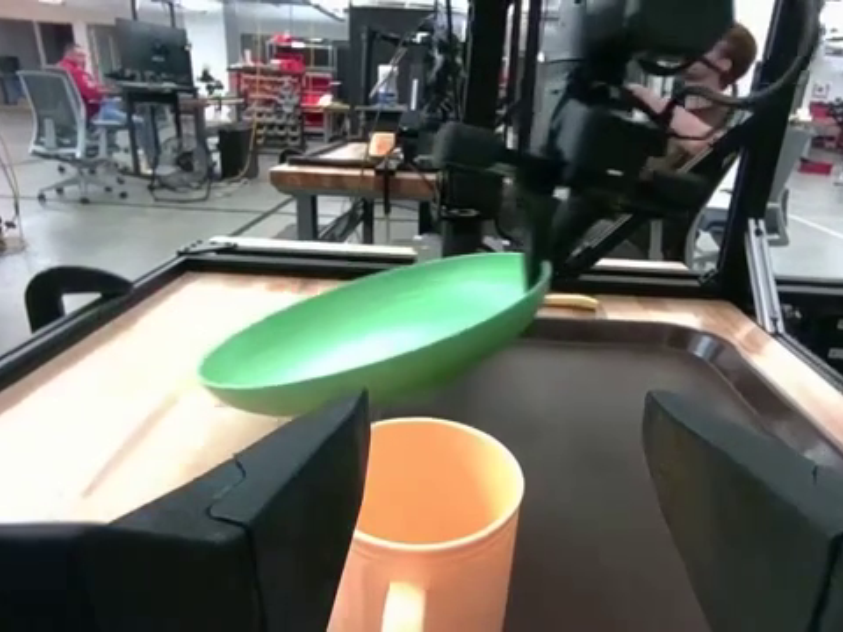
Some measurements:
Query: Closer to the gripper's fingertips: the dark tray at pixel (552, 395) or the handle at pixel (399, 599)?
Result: The handle.
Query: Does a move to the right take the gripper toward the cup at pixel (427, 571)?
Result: No.
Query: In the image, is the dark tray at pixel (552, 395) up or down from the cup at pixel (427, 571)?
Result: Up.
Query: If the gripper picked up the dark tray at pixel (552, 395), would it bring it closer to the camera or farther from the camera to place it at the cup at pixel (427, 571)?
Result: Closer.
